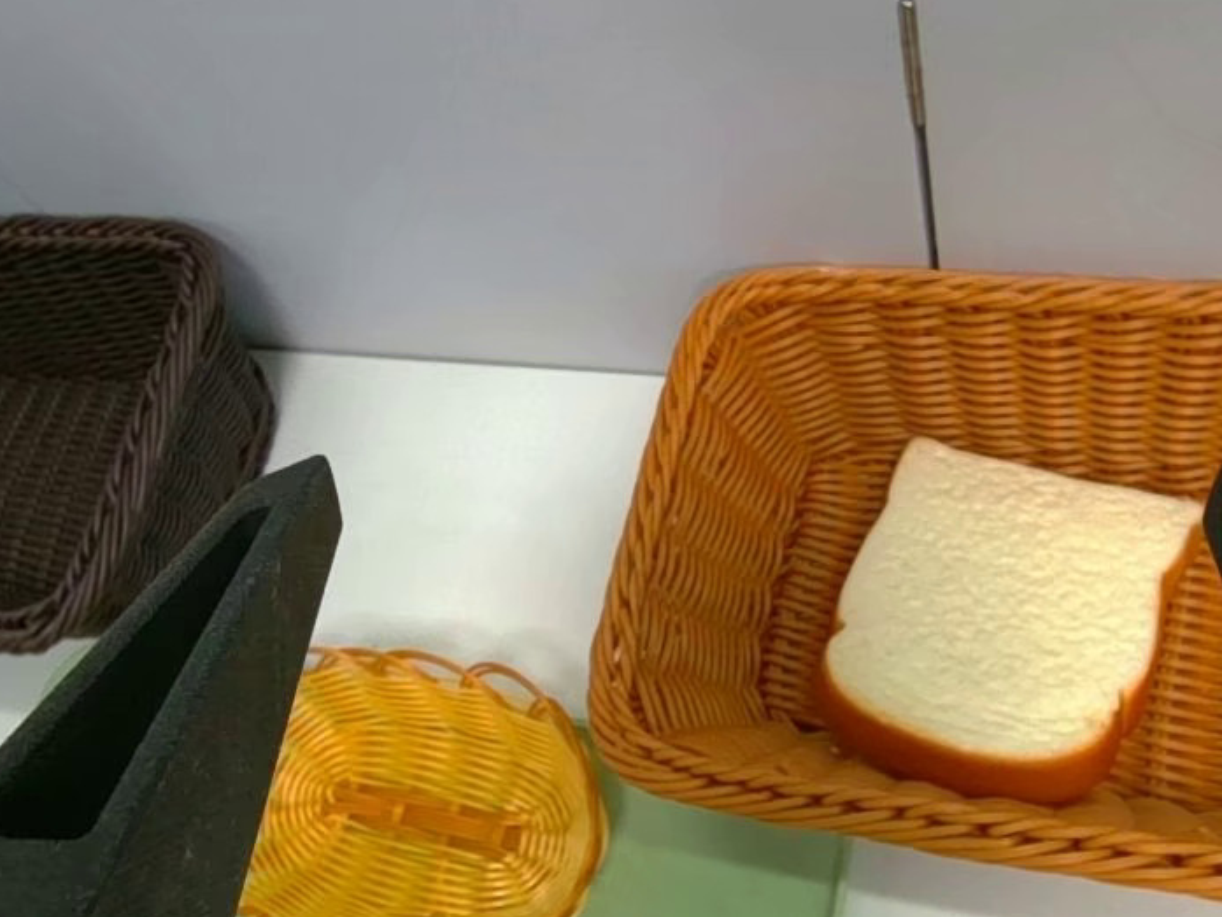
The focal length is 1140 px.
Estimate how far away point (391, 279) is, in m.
0.503
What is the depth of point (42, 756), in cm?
8.0
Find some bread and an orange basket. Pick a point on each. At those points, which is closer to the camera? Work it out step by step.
Bread: at (1012, 605), depth ≈ 37.7 cm
Orange basket: at (1115, 851), depth ≈ 31.4 cm
Comparison: 31.4 < 37.7
Answer: orange basket
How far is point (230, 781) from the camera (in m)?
0.089
